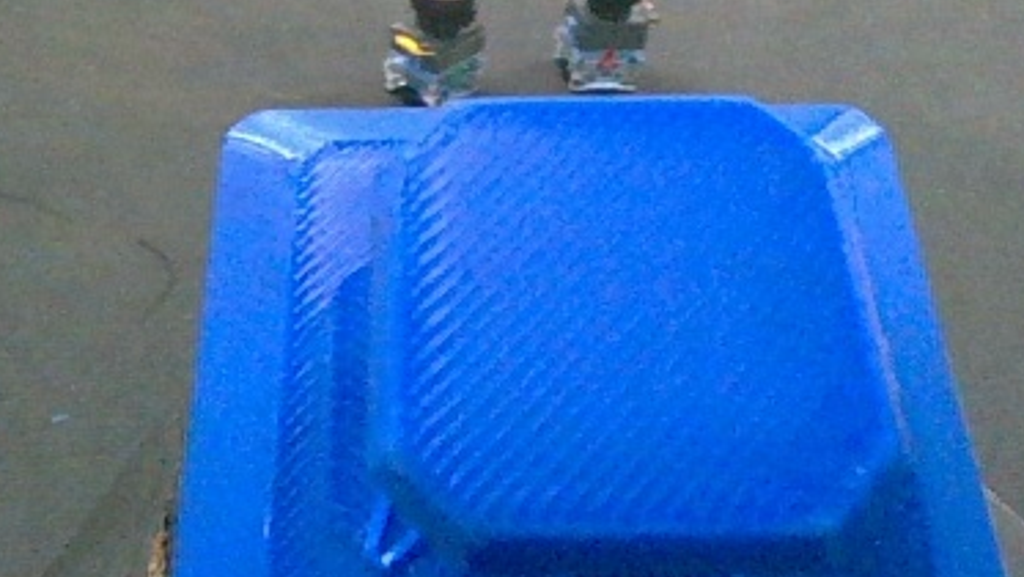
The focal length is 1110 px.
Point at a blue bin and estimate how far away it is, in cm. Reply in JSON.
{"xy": [577, 465], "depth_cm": 5.9}
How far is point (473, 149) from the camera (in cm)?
6.8
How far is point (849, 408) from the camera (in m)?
0.06
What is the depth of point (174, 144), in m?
0.48
